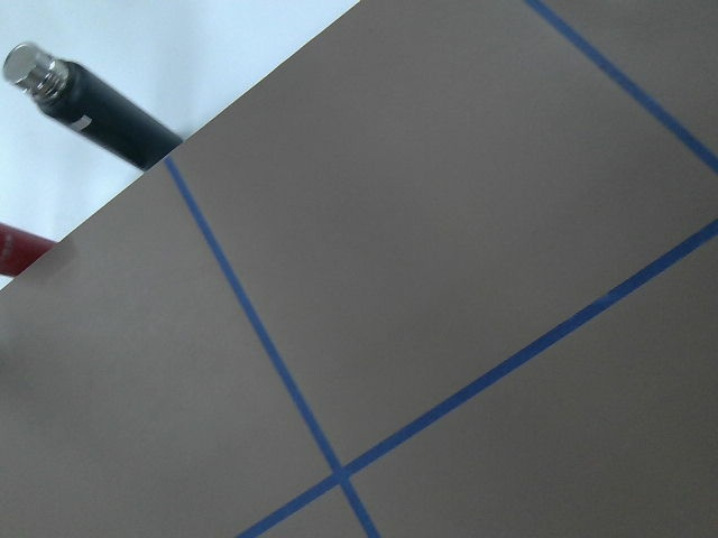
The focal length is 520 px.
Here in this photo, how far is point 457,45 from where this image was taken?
506 mm

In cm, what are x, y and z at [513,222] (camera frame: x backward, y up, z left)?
(-44.6, 4.2, -13.1)

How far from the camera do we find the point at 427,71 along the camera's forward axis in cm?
50.8

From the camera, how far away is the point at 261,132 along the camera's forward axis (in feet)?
1.806

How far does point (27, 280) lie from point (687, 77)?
69.6 centimetres

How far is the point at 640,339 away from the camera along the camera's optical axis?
0.393 metres

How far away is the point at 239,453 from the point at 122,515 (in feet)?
0.438

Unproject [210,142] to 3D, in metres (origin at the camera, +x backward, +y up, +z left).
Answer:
(-0.568, 0.141, 0.162)

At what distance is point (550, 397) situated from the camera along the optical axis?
0.403 metres

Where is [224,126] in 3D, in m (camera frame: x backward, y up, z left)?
(-0.568, 0.159, 0.146)

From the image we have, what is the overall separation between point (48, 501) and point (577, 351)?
0.519m

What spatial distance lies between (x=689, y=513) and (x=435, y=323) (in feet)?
0.728

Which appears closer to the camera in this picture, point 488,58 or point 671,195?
point 671,195

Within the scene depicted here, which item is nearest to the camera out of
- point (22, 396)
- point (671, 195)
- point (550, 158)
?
point (671, 195)

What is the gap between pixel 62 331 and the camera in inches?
22.23

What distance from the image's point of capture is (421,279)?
0.459 metres

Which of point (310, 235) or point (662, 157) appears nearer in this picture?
point (662, 157)

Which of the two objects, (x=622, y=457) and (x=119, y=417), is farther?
(x=119, y=417)

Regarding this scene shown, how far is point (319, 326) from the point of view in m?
0.477

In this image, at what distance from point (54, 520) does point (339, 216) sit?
409 millimetres

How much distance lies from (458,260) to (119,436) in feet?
1.209

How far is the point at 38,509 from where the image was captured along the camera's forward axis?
20.40 inches

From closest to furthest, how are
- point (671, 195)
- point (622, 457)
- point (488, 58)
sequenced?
1. point (622, 457)
2. point (671, 195)
3. point (488, 58)
